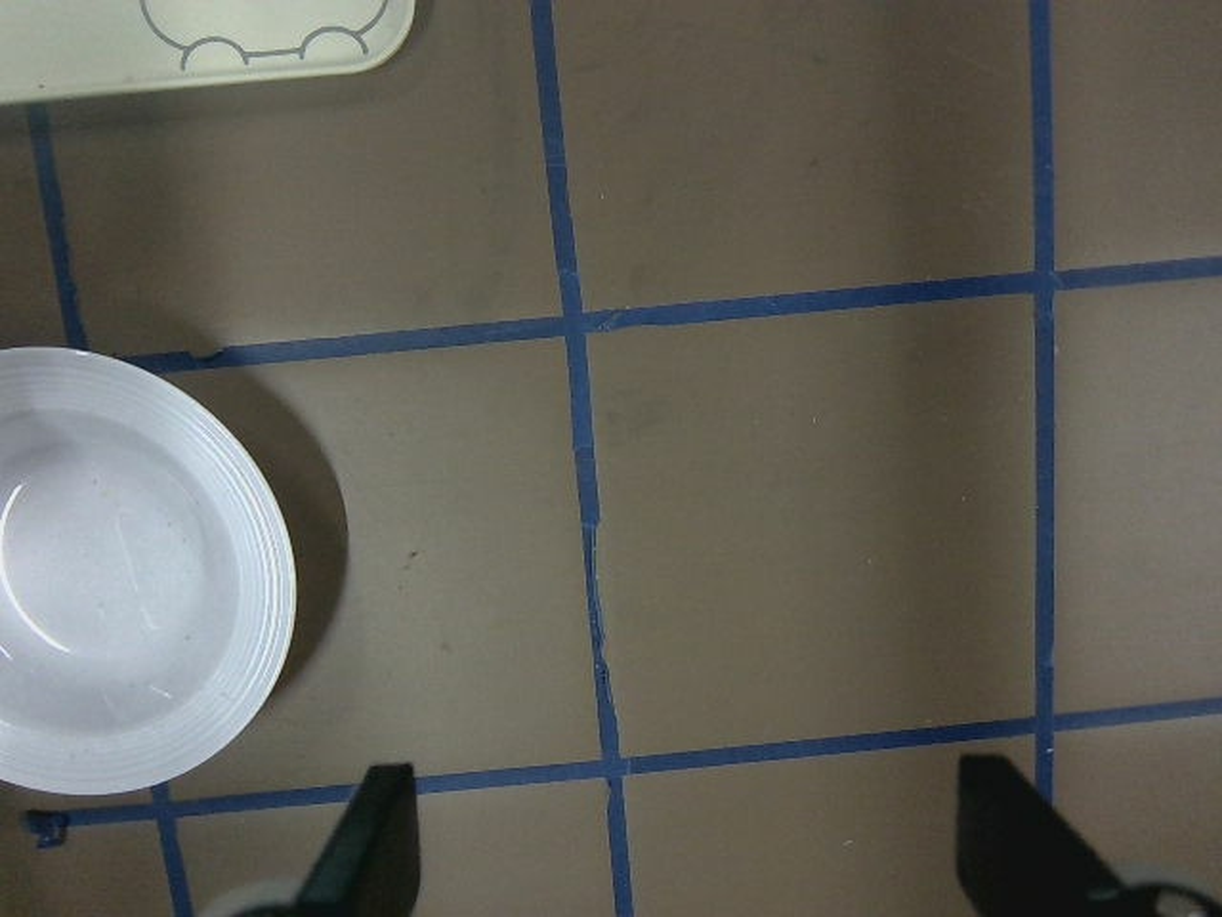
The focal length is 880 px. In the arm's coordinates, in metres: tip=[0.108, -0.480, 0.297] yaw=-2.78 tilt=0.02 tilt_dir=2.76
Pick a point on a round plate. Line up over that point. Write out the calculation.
Round plate: pixel (149, 587)
Where the gripper would land: (630, 507)
Offset right in the image ≈ -0.248 m
Offset up in the image ≈ -0.037 m
Image right, in the arm's axes = (cos(yaw), sin(yaw)) = (cos(-2.78), sin(-2.78)) = (-0.935, -0.354)
Image up, in the arm's axes = (-sin(yaw), cos(yaw)) = (0.354, -0.935)
Move = offset right · image right + offset up · image up = -0.248 · (-0.935, -0.354) + (-0.037) · (0.354, -0.935) = (0.219, 0.122) m
Target = tip + move = (0.108, -0.480) + (0.219, 0.122) = (0.327, -0.358) m
Distance to move = √(0.219² + 0.122²) = 0.251 m
Lined up to begin with (within 0.02 m)? 0.251 ≥ 0.02, so no
